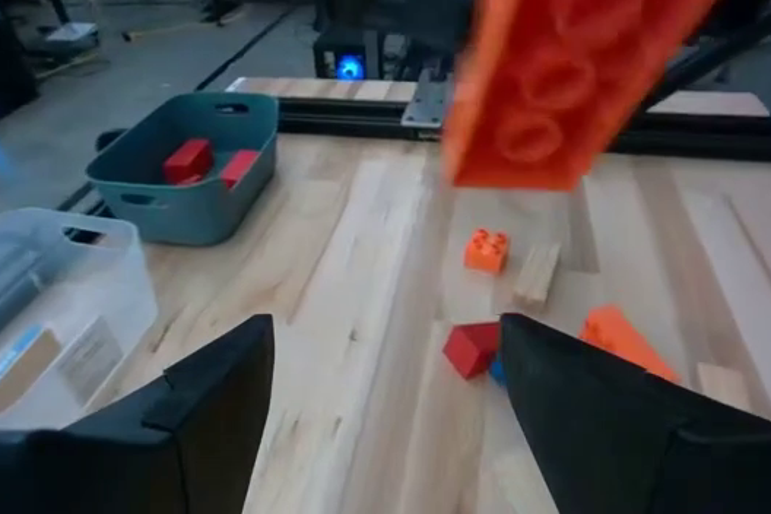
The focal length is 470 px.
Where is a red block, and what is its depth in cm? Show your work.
Position in the image: (472, 346)
Edges: (469, 325), (474, 376)
Size in the image = √((474 − 469)² + (376 − 325)²) = 51 px
True size ≈ 3.6 cm
Depth = focal length × true size / size in the image = 470 × 3.6 / 51 = 33.2 cm
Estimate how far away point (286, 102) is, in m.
0.67
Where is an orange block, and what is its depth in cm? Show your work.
Position in the image: (488, 246)
Edges: (466, 246), (507, 255)
Size in the image = √((507 − 466)² + (255 − 246)²) = 42 px
True size ≈ 3.5 cm
Depth = focal length × true size / size in the image = 470 × 3.5 / 42 = 39.2 cm
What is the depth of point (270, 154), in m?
0.54
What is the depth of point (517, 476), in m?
0.28
